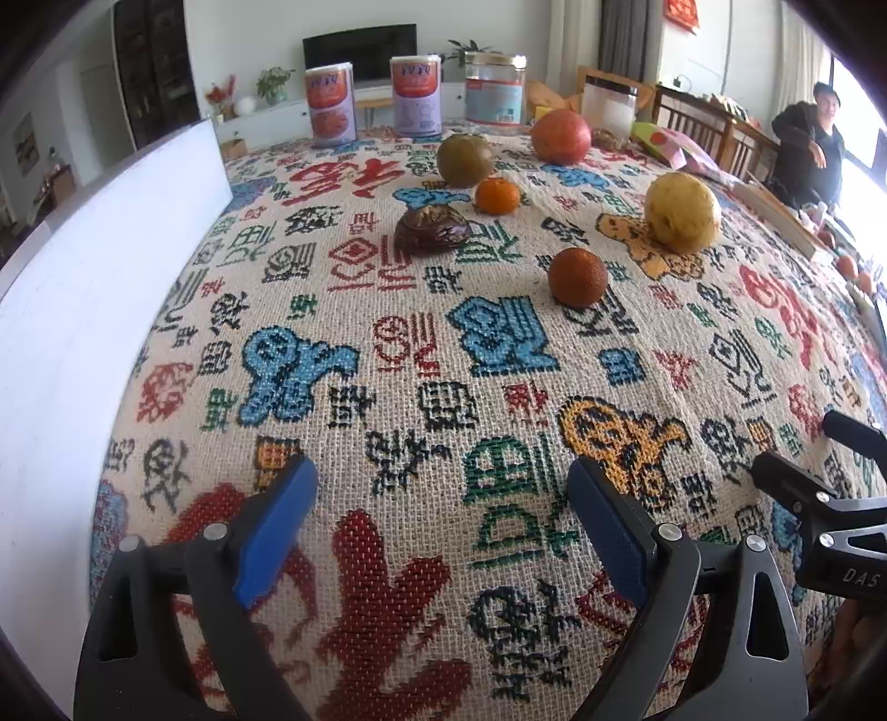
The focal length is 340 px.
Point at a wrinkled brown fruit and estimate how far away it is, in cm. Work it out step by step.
Location: (431, 229)
Endpoints: (394, 234), (469, 225)
Size in the image = sqrt((469 - 394)^2 + (234 - 225)^2) = 76 px
Real size ≈ 4.4 cm
Distance from the camera = focal length * real size / size in the image = 340 * 4.4 / 76 = 19.7 cm
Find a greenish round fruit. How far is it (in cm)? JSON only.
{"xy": [464, 158], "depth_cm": 23.3}
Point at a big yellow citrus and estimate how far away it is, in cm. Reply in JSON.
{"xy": [682, 212], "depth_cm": 17.4}
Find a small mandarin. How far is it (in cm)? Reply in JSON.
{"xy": [497, 196], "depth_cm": 21.7}
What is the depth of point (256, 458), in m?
0.118
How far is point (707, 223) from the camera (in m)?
0.168
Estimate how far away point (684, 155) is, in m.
0.354
